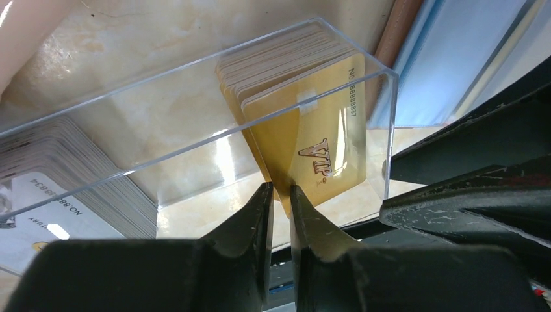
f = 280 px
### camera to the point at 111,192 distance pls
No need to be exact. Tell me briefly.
Maybe 15 cm.

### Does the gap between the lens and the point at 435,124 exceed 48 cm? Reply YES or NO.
NO.

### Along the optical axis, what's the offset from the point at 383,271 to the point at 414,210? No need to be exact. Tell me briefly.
It's 8 cm deeper.

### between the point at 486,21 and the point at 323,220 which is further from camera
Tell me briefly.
Probably the point at 486,21.

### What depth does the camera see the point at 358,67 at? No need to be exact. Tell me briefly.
I'd estimate 12 cm.

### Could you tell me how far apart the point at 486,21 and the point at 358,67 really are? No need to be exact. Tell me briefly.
The distance is about 10 cm.

